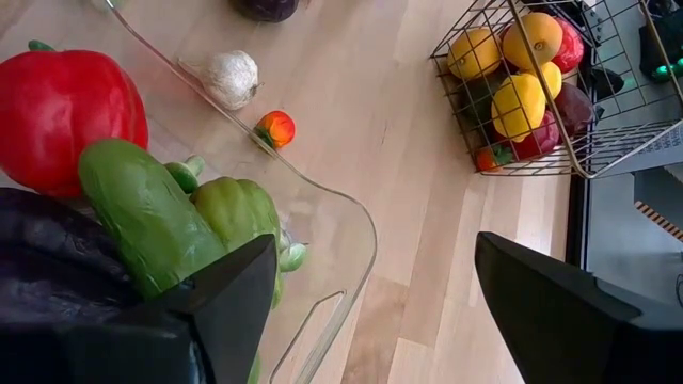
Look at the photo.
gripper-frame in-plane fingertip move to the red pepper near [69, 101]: left by 16.1cm and up by 3.5cm
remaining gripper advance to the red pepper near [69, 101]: 10.1cm
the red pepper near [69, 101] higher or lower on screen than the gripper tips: higher
